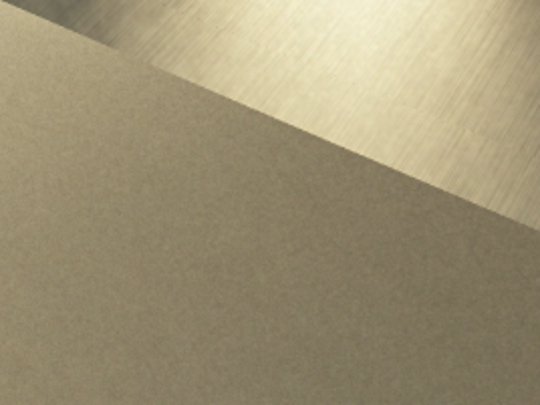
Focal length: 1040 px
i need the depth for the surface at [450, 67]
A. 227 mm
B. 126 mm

A

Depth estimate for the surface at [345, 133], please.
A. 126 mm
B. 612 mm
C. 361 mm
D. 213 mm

D

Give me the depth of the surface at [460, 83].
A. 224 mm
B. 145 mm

A

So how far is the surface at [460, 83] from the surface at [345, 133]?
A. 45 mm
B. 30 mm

B

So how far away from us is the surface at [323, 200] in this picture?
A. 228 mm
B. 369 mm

A

